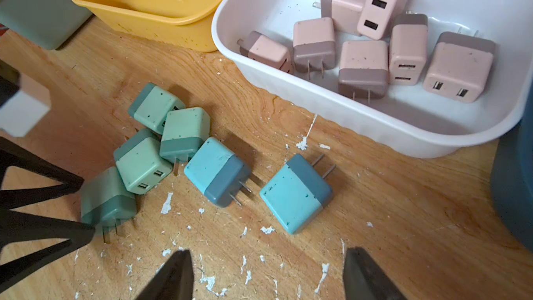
Q: If detections are sorted by top-left-origin y in descending order, which comes first, the light blue plug at pixel (297, 193) or the dusty pink plug at pixel (258, 46)?
A: the light blue plug
Q: If a horizontal line sweeps down the photo from its top edge, which would it touch first, the light blue plug at pixel (297, 193) or the dusty pink plug at pixel (258, 46)?
A: the dusty pink plug
